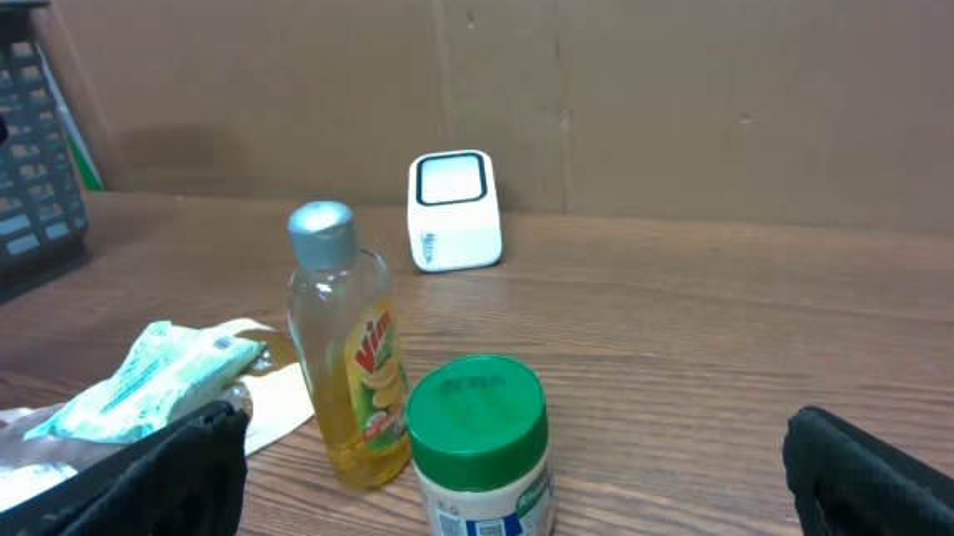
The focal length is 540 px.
The teal packet near <183, 362> and the bottle near <342, 317>, which one is more close to the robot fingers? Answer in a sentence. Answer: That's the bottle.
which way to nudge the arm for the green-lidded container near <478, 402>, left or right
Tell me briefly. Answer: Left!
With 20 cm more along my pointing direction, would I still be short of the green-lidded container near <478, 402>? Yes or no? Answer: No
